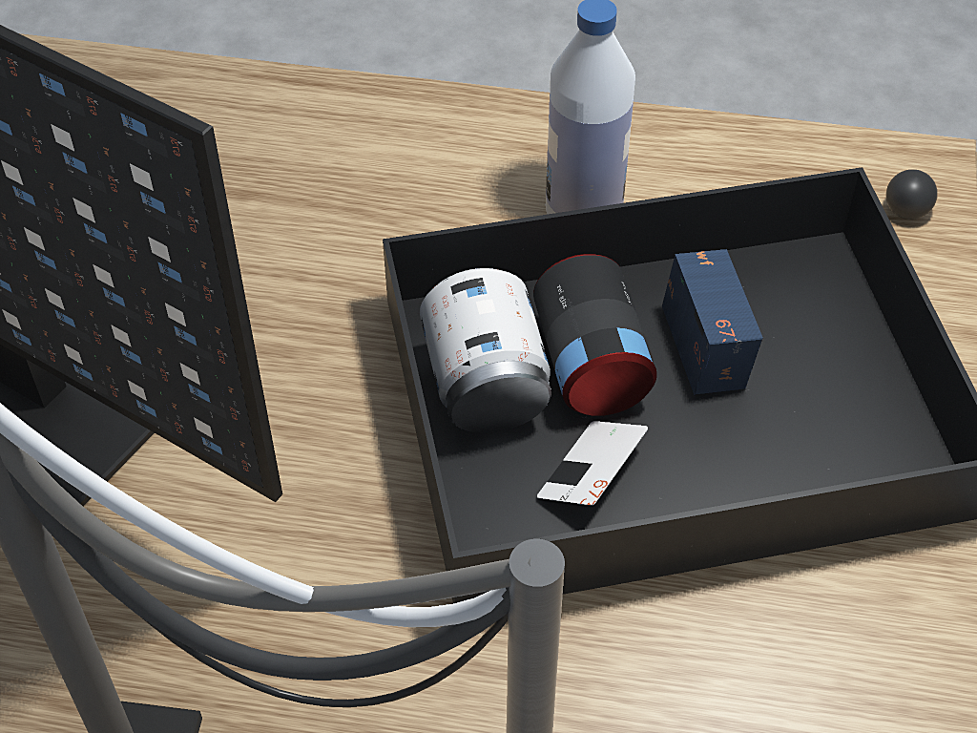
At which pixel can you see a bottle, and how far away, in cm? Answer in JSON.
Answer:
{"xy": [590, 115], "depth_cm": 121.7}

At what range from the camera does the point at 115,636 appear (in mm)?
1084

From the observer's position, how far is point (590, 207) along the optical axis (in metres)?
1.298

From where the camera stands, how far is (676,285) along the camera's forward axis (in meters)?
1.221

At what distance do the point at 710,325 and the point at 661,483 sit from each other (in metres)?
0.125

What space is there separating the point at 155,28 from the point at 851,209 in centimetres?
161.7

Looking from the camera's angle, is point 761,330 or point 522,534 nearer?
point 522,534

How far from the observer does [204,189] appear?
32.17 inches

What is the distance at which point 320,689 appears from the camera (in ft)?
3.471

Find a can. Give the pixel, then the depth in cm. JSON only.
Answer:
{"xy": [593, 335], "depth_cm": 115.6}

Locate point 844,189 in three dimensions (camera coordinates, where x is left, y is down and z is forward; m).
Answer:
(-0.296, -0.147, 1.279)

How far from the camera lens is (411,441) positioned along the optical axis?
118.8 centimetres

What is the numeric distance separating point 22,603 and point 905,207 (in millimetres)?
781

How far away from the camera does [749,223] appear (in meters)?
1.288

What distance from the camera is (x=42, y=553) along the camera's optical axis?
76.9 centimetres

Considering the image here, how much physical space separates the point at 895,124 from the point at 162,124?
72.85 inches

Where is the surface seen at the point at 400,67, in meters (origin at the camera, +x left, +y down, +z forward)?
(0.145, -0.490, 2.526)

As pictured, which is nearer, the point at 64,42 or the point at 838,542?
the point at 838,542
